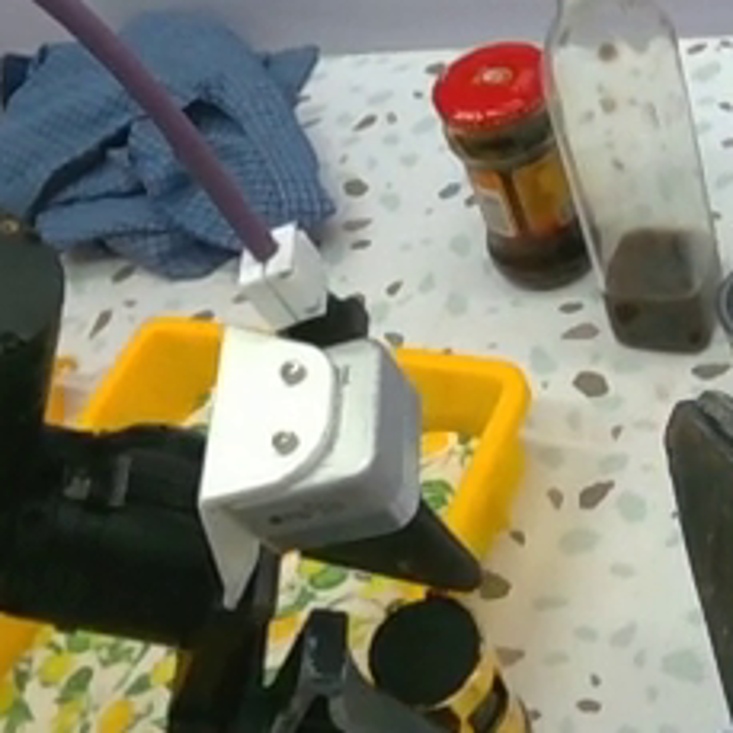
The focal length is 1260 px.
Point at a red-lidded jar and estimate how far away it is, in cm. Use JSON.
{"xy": [491, 94], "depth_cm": 65.7}
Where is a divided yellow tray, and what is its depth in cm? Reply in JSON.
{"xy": [475, 398], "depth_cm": 63.4}
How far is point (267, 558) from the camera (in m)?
0.329
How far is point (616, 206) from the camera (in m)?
0.612
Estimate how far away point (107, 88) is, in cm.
94.0
